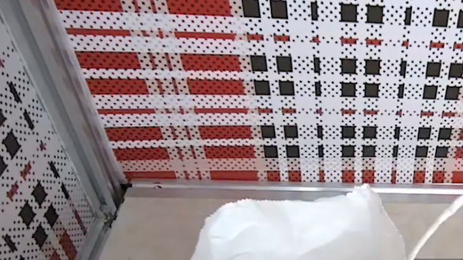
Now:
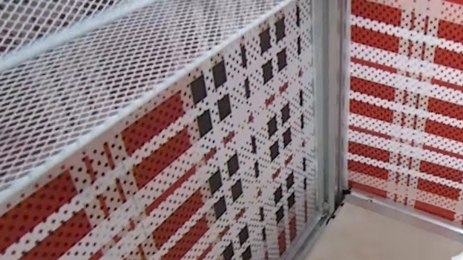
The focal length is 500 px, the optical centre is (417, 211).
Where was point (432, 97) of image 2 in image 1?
[184, 53]
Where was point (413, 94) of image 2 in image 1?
[161, 55]
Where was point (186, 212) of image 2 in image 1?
out of view
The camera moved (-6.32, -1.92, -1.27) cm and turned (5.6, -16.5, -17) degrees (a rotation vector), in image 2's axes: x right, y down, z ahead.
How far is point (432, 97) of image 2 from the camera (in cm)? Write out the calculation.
Match in image 1: (184, 53)
Lens distortion: small, but non-square pixels can throw off triangulation
Depth by eye ≈ 67.6 cm
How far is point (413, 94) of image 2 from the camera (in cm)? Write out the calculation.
Match in image 1: (161, 55)
Lens distortion: small, but non-square pixels can throw off triangulation
Depth by eye ≈ 68.2 cm
